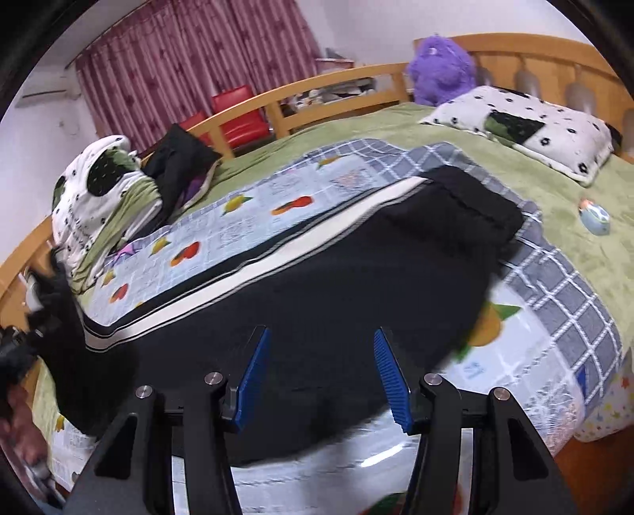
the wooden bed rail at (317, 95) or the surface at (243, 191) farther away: wooden bed rail at (317, 95)
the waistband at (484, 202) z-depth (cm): 21.5
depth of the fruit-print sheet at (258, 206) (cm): 48.9
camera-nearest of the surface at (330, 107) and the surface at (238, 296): surface at (238, 296)
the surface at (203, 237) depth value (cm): 47.5
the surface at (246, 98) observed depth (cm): 169.6
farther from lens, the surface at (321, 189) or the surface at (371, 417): surface at (321, 189)
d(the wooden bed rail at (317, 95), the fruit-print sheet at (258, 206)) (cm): 159.7
